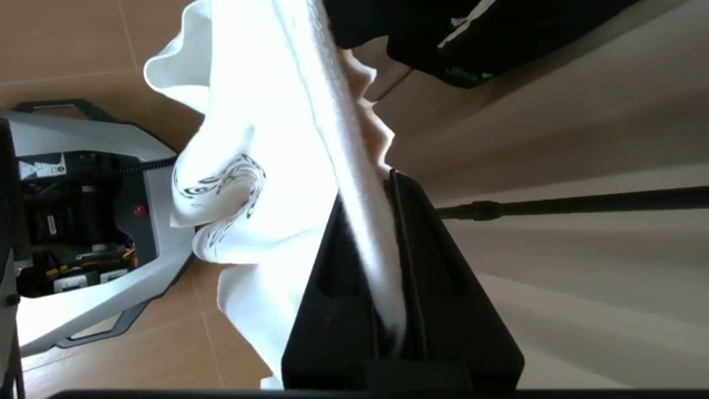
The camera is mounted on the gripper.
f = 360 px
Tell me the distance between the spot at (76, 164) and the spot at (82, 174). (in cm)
~2.7 cm
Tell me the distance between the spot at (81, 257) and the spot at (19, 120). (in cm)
~34.9 cm
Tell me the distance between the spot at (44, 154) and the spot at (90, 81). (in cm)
~31.7 cm
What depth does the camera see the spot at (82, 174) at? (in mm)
~873 mm
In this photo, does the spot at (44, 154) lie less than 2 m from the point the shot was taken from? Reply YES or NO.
YES
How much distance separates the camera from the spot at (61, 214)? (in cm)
~86.3 cm
